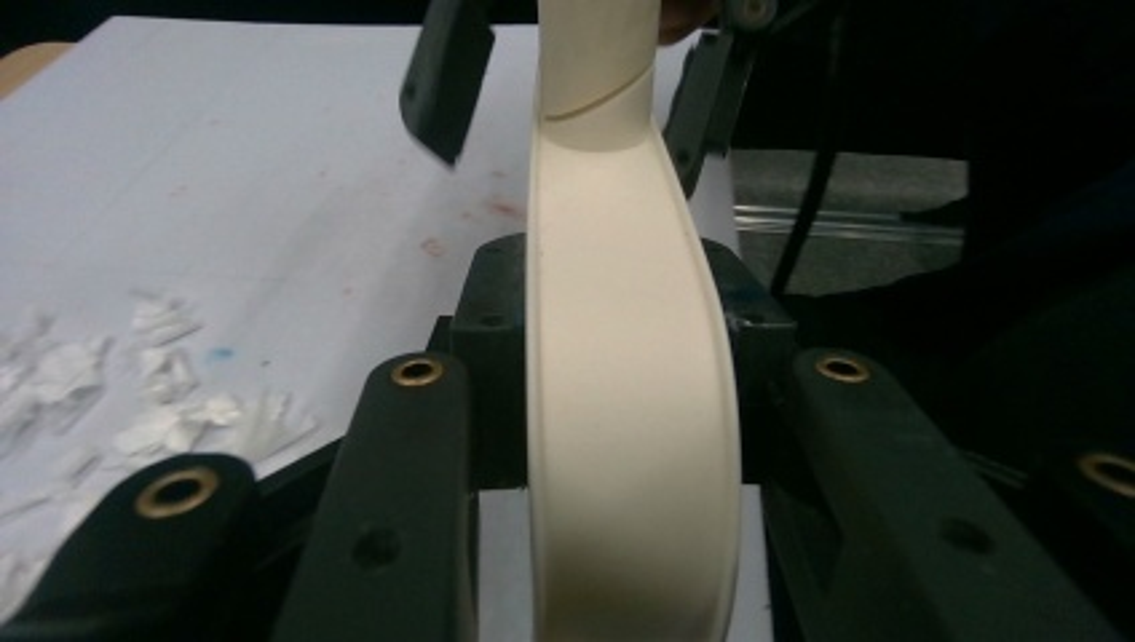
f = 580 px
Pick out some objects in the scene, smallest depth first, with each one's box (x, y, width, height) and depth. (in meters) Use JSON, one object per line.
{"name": "crumpled white paper", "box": [51, 444, 53, 43], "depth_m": 0.221}
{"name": "crumpled white paper", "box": [0, 313, 112, 144], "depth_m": 0.246}
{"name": "crumpled white paper", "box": [139, 348, 59, 56], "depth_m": 0.247}
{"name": "crumpled white paper", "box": [131, 294, 72, 54], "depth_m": 0.268}

